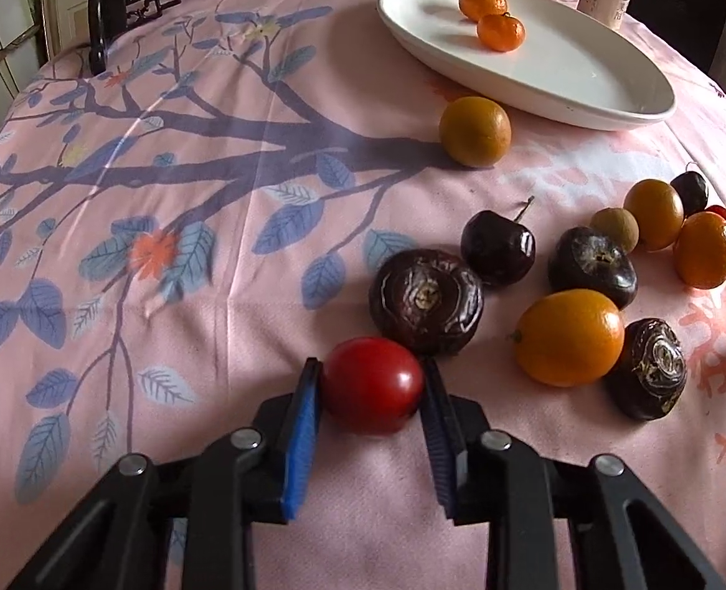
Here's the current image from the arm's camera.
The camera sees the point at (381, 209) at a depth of 16.7 centimetres.
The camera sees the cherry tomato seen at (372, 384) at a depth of 10.4 centimetres.
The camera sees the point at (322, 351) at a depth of 13.4 centimetres.
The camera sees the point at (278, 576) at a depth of 9.5 centimetres.
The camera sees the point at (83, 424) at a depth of 11.3 centimetres.
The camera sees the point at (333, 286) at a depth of 14.7 centimetres.
